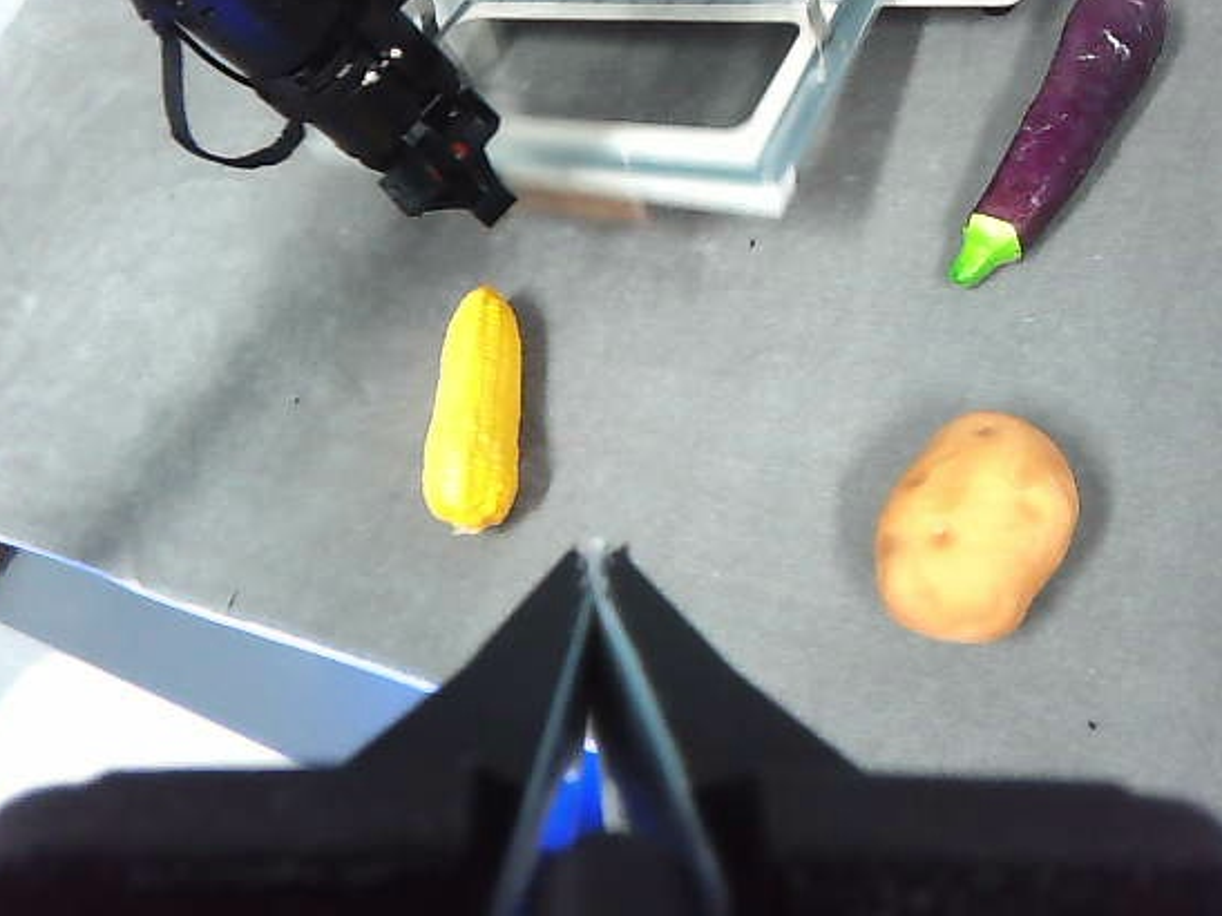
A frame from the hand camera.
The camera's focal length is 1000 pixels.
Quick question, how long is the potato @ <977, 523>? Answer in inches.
3.6 inches.
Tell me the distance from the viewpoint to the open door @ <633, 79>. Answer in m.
0.608 meters.
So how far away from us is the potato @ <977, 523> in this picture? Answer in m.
0.364 meters.
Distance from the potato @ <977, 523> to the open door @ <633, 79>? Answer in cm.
35.7 centimeters.
